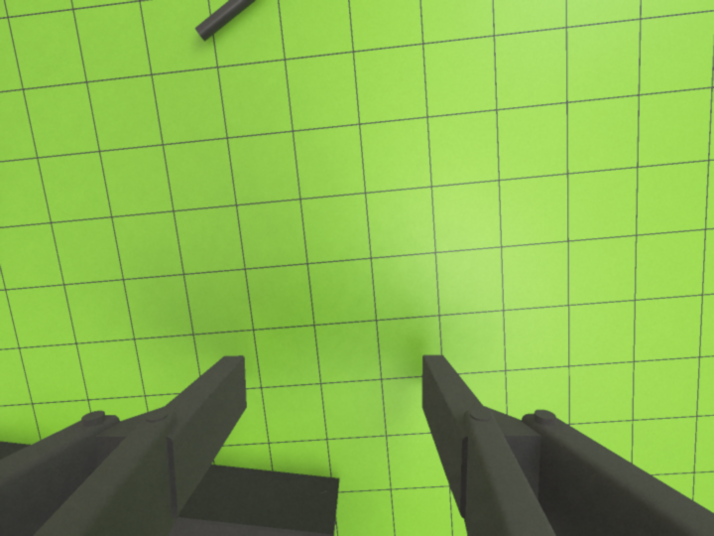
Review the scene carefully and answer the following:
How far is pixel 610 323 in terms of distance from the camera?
141 mm

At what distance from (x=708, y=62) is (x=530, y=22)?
2.56 inches

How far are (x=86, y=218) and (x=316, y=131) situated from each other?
0.099m

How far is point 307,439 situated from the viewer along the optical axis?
6.02 inches

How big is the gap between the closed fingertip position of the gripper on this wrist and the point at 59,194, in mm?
131

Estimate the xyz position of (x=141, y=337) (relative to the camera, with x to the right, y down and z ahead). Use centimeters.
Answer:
(-9.0, 2.9, 14.9)

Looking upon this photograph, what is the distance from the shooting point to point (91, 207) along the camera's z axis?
0.142 metres

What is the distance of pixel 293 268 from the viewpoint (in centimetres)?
14.2

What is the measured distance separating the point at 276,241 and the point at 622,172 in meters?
0.134

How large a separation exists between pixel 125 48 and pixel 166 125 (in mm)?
31

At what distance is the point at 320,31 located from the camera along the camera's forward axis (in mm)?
129

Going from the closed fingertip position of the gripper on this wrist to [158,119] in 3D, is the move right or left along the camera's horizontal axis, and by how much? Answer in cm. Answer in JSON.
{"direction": "left", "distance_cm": 6.7}

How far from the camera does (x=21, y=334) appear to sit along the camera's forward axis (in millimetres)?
151

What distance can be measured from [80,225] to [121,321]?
1.63 inches

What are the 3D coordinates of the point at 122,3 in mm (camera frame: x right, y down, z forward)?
(-86, -97, 130)

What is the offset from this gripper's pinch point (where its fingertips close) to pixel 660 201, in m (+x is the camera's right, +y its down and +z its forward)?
(0.123, -0.068, 0.001)

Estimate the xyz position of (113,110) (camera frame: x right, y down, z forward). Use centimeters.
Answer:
(-9.3, -6.0, 13.6)

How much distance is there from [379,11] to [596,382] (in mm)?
166

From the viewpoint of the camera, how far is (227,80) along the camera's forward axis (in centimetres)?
13.3

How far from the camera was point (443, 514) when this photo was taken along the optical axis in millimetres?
156

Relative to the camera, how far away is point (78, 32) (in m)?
0.132
